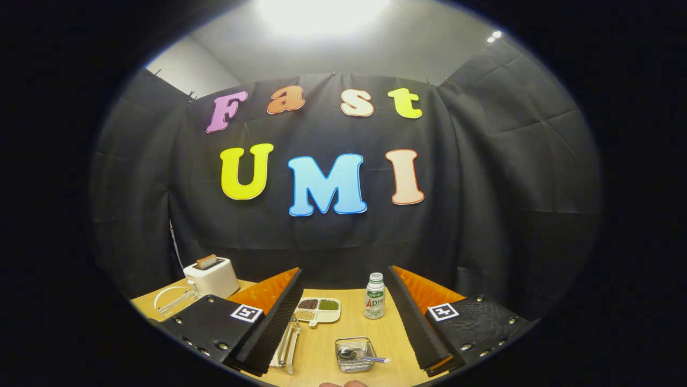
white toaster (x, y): (212, 277)
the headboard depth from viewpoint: Not in the image
